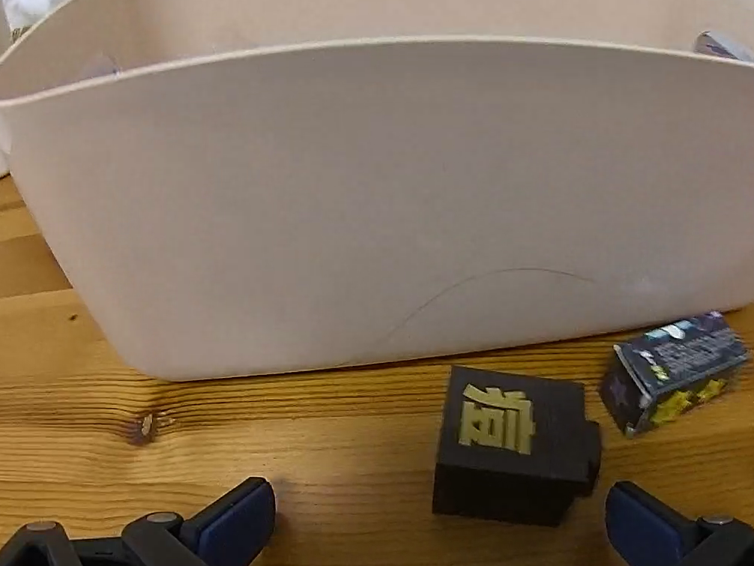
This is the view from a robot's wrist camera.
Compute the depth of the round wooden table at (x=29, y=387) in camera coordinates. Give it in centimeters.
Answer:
Around 17.7 cm.
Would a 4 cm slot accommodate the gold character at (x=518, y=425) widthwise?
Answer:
Yep
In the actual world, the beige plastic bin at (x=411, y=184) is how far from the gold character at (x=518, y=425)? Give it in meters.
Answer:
They're about 0.067 m apart.
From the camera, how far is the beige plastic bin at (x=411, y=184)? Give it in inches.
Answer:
Close to 4.9 in.
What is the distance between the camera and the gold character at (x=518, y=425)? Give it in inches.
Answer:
I'd estimate 5.7 in.
